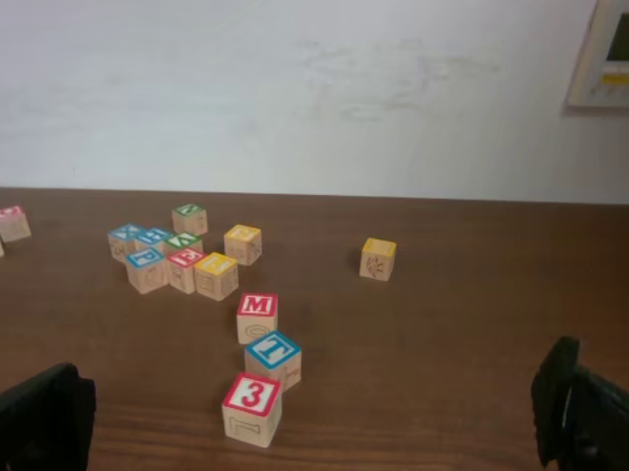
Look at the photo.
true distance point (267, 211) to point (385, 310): 245 millimetres
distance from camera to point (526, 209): 616 millimetres
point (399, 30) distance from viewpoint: 537 millimetres
